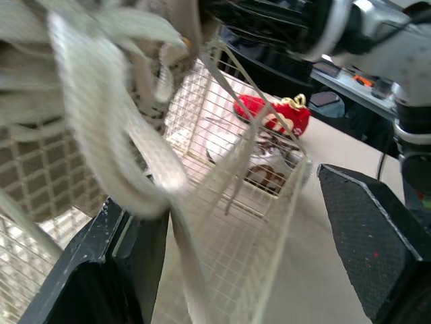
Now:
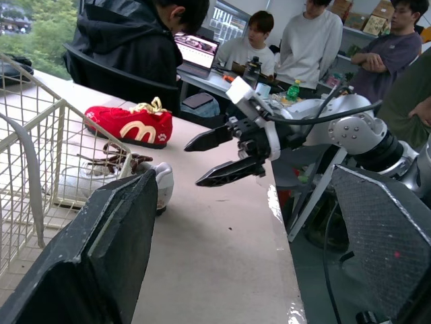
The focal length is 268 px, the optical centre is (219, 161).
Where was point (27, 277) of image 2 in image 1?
on the gripper
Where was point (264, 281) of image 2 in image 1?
hidden
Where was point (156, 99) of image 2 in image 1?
[301, 96]
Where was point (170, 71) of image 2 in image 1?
[306, 68]
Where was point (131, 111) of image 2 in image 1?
[275, 104]
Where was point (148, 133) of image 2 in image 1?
[286, 125]
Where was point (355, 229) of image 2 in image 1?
on the gripper
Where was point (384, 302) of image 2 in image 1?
on the gripper
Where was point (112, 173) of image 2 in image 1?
[262, 154]
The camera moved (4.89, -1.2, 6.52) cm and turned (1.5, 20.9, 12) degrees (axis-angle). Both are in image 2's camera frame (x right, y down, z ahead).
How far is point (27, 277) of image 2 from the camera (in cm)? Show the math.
Match in image 1: it moves with the camera, so can't triangulate
Depth by eye ≈ 5.5 cm
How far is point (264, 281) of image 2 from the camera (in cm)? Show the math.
Match in image 1: hidden, so can't triangulate
Depth by eye ≈ 31.9 cm
